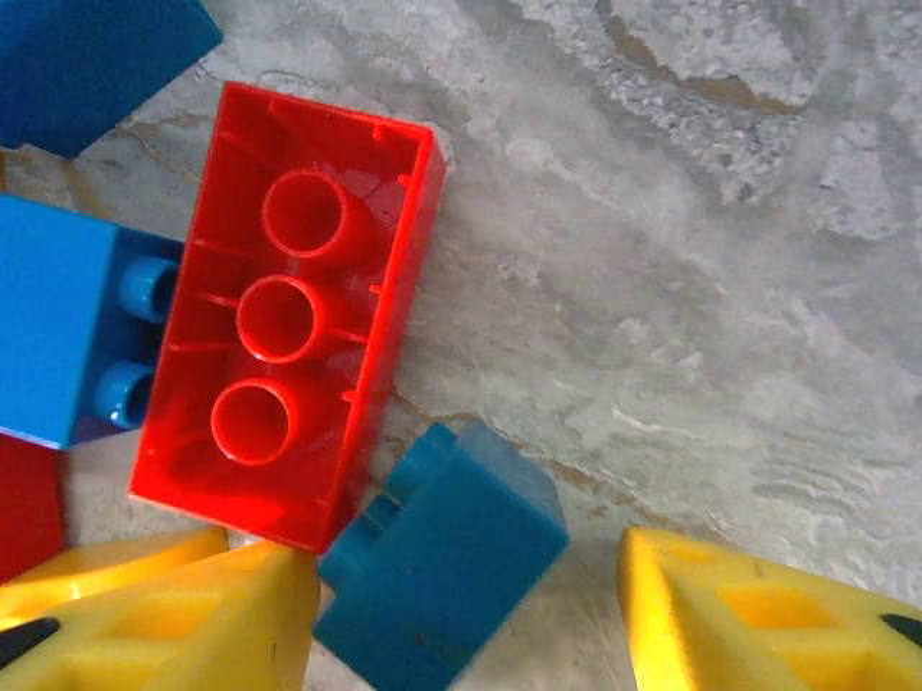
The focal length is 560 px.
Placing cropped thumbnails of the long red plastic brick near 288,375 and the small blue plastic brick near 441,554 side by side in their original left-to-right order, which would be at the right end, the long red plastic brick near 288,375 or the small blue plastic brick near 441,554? the small blue plastic brick
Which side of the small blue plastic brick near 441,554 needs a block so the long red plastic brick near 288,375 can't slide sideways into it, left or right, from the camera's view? left
